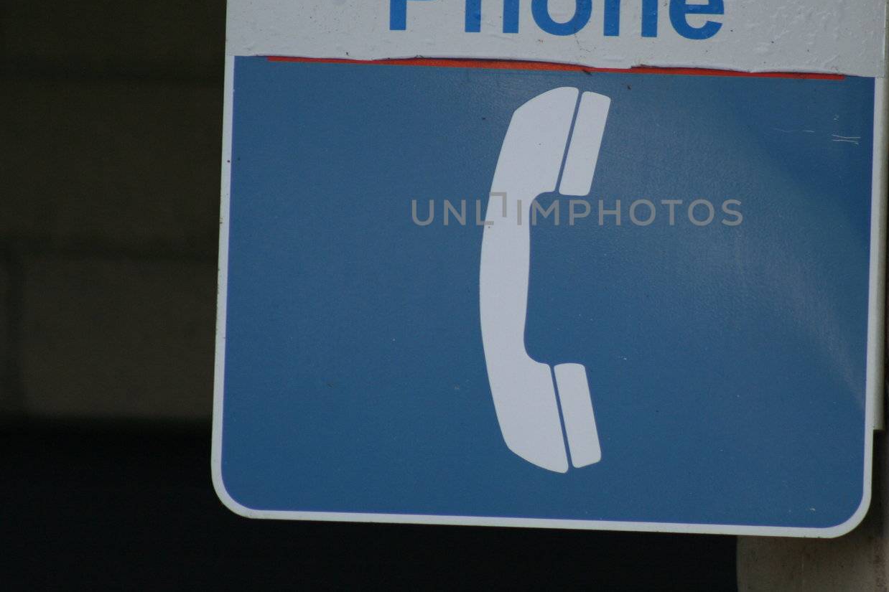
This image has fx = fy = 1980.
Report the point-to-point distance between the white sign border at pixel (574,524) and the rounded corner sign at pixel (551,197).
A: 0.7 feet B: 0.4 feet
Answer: A
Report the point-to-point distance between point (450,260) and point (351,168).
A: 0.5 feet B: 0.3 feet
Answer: B
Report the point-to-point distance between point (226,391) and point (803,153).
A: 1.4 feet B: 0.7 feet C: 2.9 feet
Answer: A
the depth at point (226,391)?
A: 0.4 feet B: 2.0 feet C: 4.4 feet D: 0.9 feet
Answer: C
